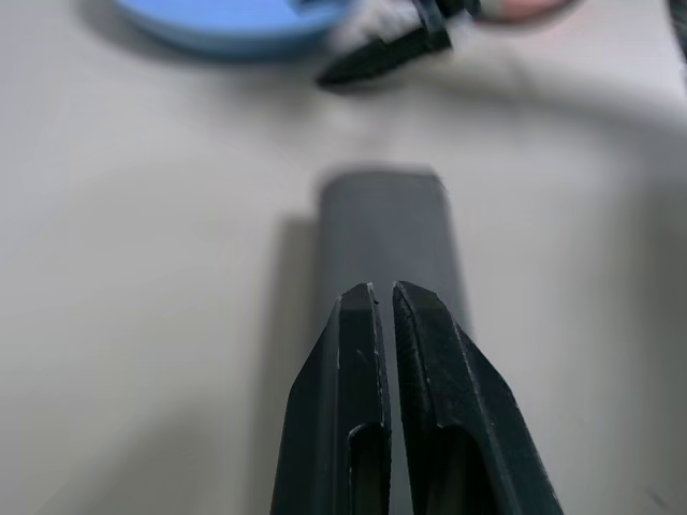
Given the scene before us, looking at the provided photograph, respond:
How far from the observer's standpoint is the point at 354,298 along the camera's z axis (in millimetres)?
84

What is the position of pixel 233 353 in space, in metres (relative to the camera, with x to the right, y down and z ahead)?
(-0.041, 0.036, 0.160)

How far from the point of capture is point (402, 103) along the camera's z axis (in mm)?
263

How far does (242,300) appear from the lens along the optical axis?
0.569 feet

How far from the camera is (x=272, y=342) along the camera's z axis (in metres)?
0.16

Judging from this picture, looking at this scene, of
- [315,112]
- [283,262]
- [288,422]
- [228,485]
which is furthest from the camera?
[315,112]

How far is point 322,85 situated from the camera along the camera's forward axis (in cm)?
26.6

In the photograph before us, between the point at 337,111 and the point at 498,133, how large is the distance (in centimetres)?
9.8

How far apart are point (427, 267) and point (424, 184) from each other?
0.04 m

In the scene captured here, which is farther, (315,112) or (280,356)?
(315,112)

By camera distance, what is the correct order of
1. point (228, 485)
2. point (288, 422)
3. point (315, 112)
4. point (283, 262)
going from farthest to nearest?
point (315, 112)
point (283, 262)
point (228, 485)
point (288, 422)

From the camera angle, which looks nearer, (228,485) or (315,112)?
(228,485)

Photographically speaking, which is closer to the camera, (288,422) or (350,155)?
(288,422)

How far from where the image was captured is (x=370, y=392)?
0.204ft

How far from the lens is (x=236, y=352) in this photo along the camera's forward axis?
0.526ft

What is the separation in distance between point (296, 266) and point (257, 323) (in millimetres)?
32

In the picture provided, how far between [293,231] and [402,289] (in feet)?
0.38

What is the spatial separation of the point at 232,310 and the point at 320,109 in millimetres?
140

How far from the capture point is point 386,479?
0.203 feet

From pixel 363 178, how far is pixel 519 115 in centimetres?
15.1

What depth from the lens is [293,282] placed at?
18.1 cm

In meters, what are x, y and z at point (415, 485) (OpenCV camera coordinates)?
(0.011, 0.036, 0.067)

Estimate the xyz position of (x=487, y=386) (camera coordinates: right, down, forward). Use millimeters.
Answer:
(22, 20, 65)
